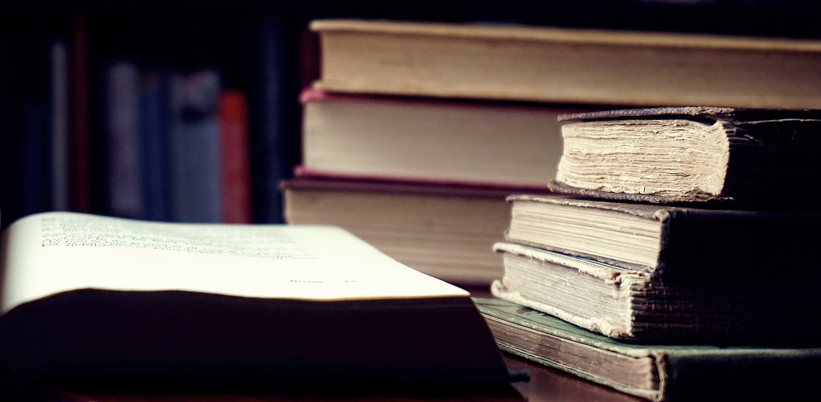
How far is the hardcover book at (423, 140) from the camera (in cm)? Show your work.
Opposite edges: (302, 130), (560, 151)
True span ≈ 25.4 cm
Span in the image = √((560 − 302)² + (151 − 130)²) = 259 px
Focal length ≈ 2030 px
Distance from the camera = focal length × true span ÷ span in the image = 2030 × 25.4 ÷ 259 = 199.1 cm
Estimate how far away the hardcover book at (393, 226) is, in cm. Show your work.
Opposite edges: (283, 210), (507, 227)
True span ≈ 22.0 cm
Span in the image = √((507 − 283)² + (227 − 210)²) = 225 px
Distance from the camera = focal length × true span ÷ span in the image = 2030 × 22.0 ÷ 225 = 198.5 cm
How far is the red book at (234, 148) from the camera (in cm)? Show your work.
Opposite edges: (232, 90), (237, 223)
True span ≈ 15.4 cm
Span in the image = √((237 − 232)² + (223 − 90)²) = 133 px
Distance from the camera = focal length × true span ÷ span in the image = 2030 × 15.4 ÷ 133 = 235.1 cm
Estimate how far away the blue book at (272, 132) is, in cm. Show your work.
Opposite edges: (272, 15), (272, 222)
True span ≈ 23.7 cm
Span in the image = 222 − 15 = 207 px
Distance from the camera = focal length × true span ÷ span in the image = 2030 × 23.7 ÷ 207 = 232.4 cm
